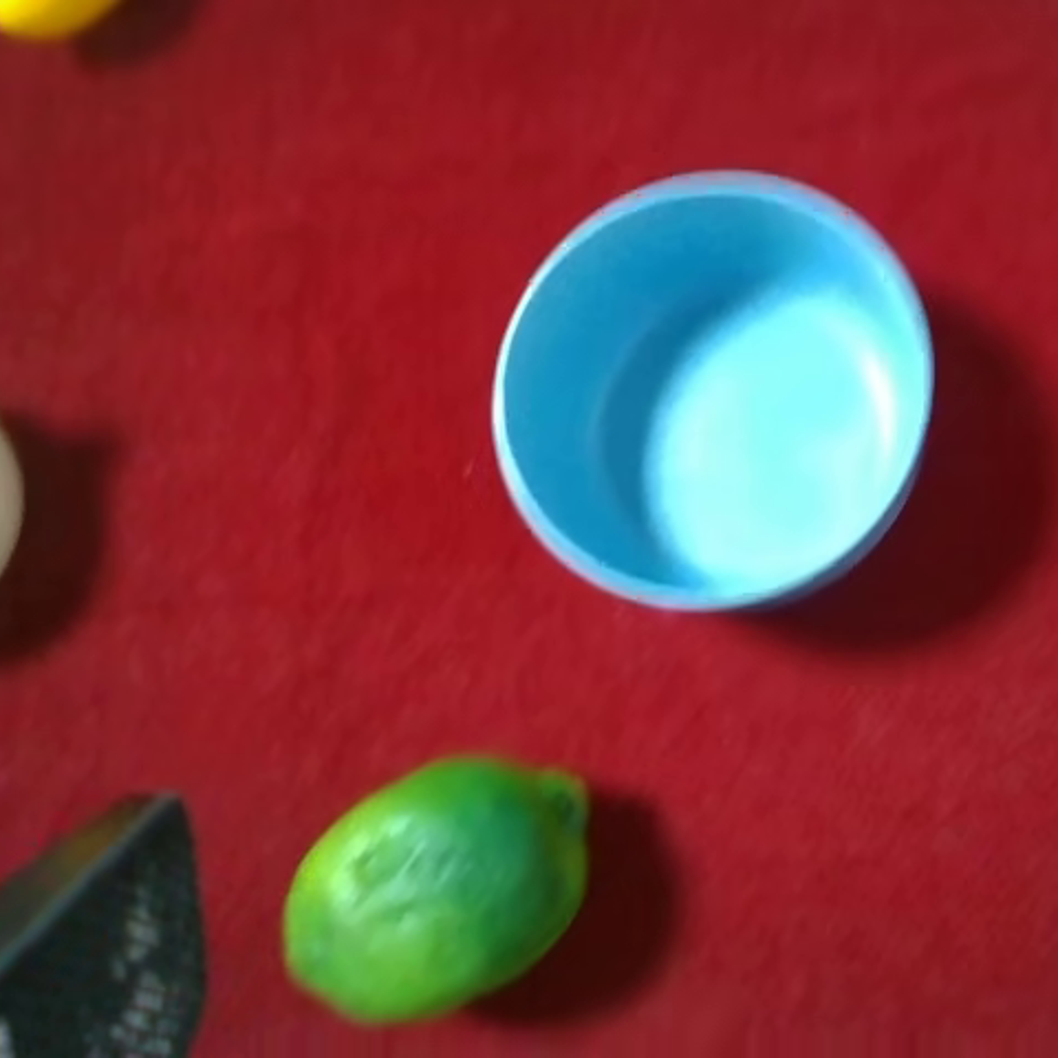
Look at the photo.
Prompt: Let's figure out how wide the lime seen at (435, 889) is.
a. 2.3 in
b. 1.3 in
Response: a

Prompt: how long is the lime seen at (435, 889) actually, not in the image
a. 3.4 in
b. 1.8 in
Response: a

